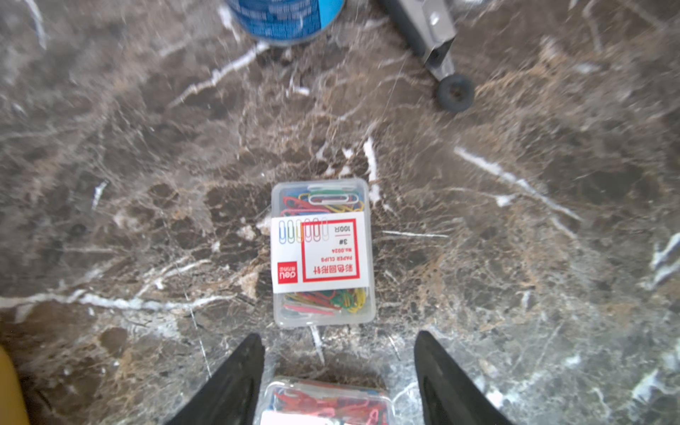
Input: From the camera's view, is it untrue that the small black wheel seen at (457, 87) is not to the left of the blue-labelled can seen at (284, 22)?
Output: no
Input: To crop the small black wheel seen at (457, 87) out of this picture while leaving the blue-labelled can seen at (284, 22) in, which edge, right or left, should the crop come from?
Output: right
